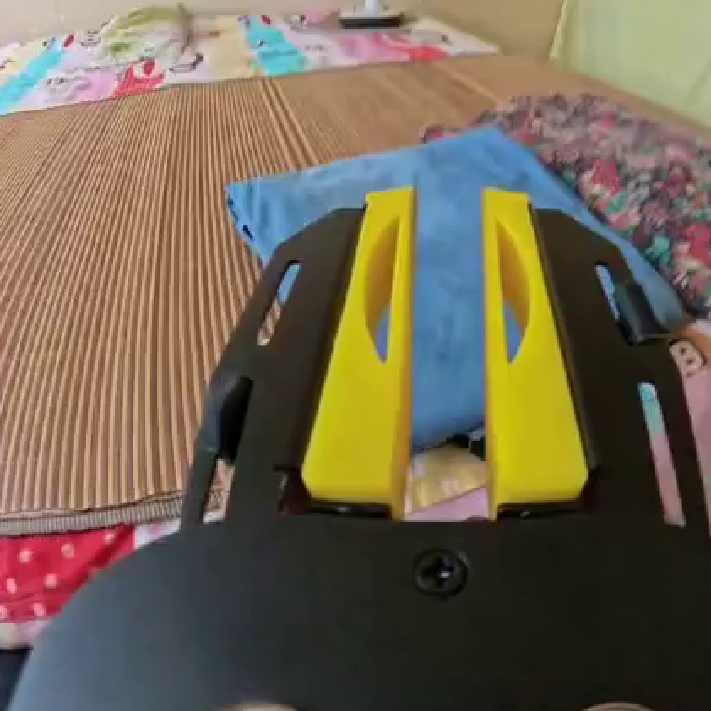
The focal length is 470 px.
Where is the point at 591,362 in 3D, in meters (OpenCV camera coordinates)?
(0.039, 0.003, 0.074)

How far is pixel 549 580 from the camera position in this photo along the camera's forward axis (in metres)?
0.051

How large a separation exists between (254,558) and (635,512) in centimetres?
4.9

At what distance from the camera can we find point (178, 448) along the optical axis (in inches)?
13.49

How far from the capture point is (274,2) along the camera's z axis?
1310 millimetres

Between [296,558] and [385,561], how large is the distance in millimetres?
10

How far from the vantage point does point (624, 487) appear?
0.201 feet

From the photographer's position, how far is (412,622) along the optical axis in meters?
0.051

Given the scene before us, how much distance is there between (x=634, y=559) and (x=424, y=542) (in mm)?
25

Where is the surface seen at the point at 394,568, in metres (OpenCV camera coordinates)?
(0.004, 0.025, 0.055)

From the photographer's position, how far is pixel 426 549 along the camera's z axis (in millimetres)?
56

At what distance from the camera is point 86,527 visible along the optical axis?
0.970 feet

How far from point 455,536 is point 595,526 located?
0.017m

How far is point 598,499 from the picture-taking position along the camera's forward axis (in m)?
0.061

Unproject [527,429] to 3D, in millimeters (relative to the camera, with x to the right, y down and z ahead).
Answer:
(25, 12, 70)

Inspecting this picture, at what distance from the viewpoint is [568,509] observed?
2.53 inches
